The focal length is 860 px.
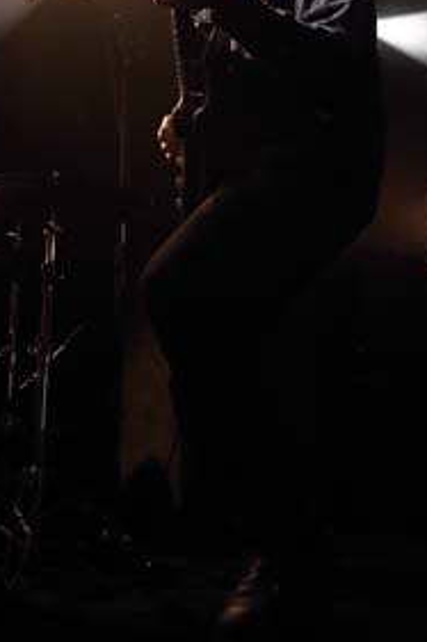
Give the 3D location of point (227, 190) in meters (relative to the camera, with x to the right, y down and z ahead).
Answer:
(0.03, -0.31, 2.04)

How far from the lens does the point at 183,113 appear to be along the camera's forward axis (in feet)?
7.33

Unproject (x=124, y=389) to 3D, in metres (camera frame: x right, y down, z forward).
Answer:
(-0.49, 0.37, 4.71)

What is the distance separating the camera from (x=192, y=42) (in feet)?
7.33

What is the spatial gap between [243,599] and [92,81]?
441cm

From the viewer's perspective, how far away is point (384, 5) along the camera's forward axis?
20.8 ft

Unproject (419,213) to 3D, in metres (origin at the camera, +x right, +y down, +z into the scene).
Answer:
(1.46, -0.77, 6.17)

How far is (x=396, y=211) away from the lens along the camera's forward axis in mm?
6195

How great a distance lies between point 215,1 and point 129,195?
6.01ft

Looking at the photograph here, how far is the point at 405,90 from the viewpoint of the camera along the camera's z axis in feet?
20.7

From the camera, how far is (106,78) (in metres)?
5.70

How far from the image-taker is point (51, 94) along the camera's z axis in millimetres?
5637

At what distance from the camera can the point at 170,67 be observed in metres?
5.67

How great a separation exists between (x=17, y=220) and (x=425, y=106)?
143 inches

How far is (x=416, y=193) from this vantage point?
6253 mm
